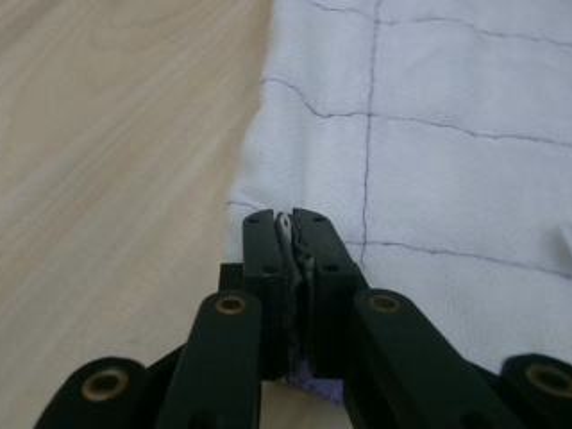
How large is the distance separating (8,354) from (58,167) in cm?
6.0

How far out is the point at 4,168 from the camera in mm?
123

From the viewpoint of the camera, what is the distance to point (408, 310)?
2.77 inches

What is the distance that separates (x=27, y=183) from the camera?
0.398 feet

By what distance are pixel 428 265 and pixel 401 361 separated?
0.057 meters

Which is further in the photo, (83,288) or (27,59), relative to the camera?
(27,59)

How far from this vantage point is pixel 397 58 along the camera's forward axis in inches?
6.12

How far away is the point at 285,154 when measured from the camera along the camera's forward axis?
0.386ft

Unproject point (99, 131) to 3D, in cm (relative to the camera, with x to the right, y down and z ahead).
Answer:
(-6.6, -2.9, 13.1)

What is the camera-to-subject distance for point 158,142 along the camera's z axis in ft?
0.432

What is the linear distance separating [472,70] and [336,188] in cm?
8.1

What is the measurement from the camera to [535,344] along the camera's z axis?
0.330ft

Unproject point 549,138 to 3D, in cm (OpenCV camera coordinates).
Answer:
(8.9, -2.6, 14.0)

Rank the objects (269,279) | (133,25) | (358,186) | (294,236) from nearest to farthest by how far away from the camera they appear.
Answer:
1. (269,279)
2. (294,236)
3. (358,186)
4. (133,25)

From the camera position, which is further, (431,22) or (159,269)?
(431,22)

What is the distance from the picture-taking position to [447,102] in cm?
14.6

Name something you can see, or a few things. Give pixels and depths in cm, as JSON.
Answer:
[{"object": "cloth", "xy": [453, 161], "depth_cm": 13.2}]

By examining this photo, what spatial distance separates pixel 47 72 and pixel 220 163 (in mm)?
78
